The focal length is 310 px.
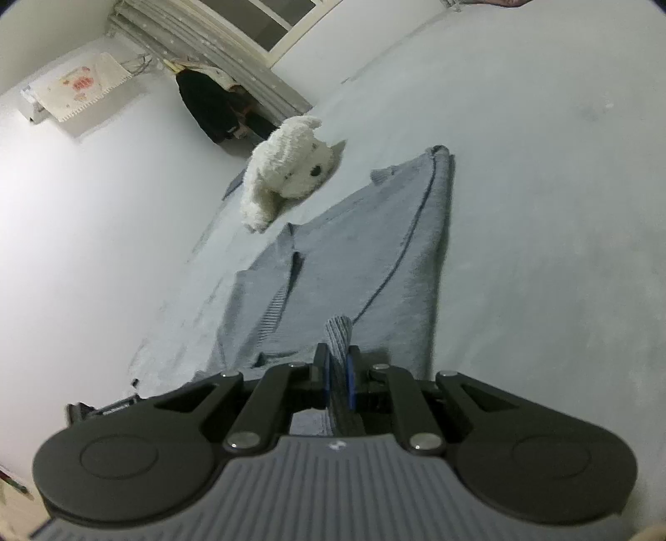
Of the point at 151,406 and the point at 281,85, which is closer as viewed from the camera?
the point at 151,406

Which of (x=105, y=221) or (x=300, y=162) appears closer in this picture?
(x=300, y=162)

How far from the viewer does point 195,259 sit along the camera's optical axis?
1.038 m

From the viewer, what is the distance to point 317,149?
484 mm

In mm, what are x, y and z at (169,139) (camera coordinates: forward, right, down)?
(1887, -1225, -1006)

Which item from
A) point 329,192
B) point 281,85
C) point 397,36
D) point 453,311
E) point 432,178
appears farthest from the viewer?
point 281,85

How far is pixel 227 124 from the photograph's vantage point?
6.793 feet

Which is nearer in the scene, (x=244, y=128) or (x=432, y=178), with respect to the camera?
(x=432, y=178)

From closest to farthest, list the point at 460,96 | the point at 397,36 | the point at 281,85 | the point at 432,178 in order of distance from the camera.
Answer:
1. the point at 432,178
2. the point at 460,96
3. the point at 397,36
4. the point at 281,85

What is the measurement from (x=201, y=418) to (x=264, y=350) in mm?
181

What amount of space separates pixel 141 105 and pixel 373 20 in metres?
1.802

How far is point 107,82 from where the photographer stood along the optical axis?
142.0 cm

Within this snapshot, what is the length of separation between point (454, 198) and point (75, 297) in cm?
183.8

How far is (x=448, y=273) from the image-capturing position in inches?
7.51

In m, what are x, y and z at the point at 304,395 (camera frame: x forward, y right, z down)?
(0.093, -0.010, 0.038)

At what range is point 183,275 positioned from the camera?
103.9cm

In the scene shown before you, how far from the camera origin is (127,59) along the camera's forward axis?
1626 millimetres

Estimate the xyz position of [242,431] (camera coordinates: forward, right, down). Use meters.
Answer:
(0.061, -0.021, 0.034)

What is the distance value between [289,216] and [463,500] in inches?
19.33

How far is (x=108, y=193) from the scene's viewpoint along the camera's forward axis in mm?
1505

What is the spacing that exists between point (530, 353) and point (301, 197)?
45.3 centimetres

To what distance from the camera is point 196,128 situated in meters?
2.073

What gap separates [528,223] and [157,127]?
245.2 cm
